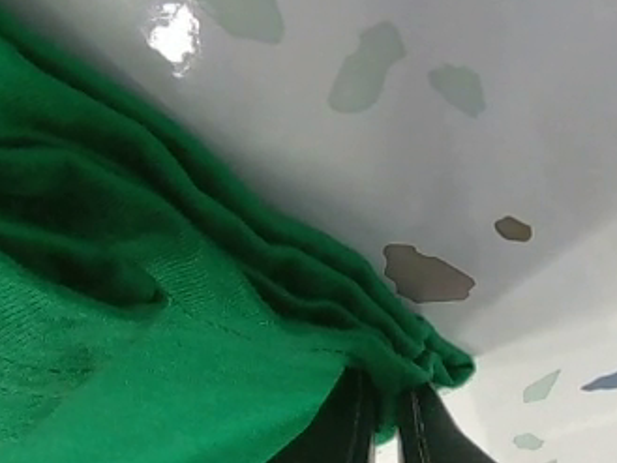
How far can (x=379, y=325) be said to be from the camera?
0.126m

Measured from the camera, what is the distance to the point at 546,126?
0.098 meters

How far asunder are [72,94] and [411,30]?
0.133ft

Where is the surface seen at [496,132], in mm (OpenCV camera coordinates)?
(25, -13, 99)

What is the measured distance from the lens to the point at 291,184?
107mm

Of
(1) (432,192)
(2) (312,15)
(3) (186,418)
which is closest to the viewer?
(2) (312,15)

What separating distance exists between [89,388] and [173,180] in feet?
0.168

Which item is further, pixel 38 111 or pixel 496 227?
pixel 496 227

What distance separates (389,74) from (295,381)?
0.217ft

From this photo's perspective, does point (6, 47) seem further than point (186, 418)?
No

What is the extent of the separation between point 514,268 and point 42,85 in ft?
0.252

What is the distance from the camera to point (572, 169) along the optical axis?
0.342 feet

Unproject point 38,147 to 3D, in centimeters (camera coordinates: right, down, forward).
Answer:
(-3.3, -1.0, 9.5)

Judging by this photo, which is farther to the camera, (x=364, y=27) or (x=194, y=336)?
(x=194, y=336)

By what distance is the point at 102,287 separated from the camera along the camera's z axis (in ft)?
0.360

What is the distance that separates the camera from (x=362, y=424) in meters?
0.109

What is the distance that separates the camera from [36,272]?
104mm

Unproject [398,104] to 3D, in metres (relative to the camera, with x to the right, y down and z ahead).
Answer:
(0.012, -0.016, 0.095)

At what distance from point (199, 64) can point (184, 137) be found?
1.2 centimetres

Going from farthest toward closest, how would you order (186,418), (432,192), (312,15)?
(186,418) > (432,192) > (312,15)

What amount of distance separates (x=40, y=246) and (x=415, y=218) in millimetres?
53

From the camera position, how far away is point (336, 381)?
0.134 m

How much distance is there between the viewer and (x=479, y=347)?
14.3 centimetres
